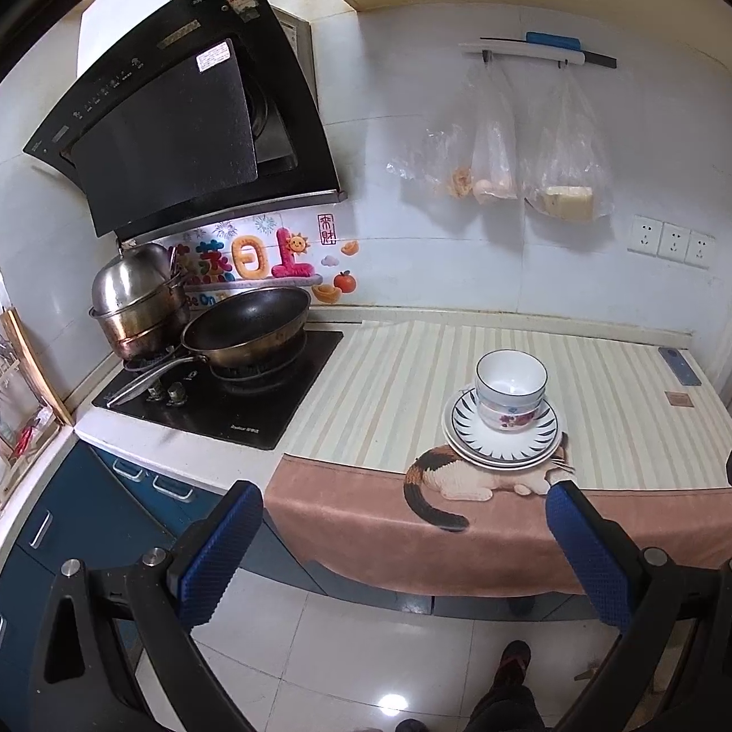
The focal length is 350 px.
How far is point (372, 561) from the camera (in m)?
0.545
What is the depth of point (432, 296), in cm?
87.2
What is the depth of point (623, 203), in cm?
59.9
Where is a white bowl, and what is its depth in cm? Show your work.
Position in the image: (511, 378)
Edge pixels: (476, 374), (546, 382)
Apparent size = sqrt((546 - 476)^2 + (382 - 374)^2) = 70 px
Physical size ≈ 11.5 cm
Distance from the camera = focal length * physical size / apparent size = 350 * 11.5 / 70 = 57.5 cm
